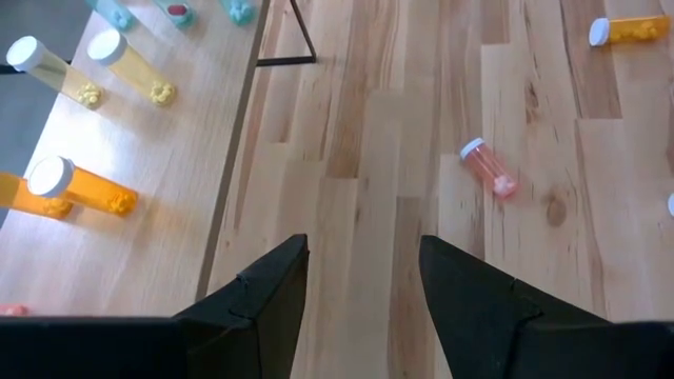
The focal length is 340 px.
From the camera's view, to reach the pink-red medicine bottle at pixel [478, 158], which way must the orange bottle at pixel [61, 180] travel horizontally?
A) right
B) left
A

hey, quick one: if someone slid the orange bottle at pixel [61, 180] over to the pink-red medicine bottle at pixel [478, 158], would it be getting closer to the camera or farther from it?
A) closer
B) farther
B

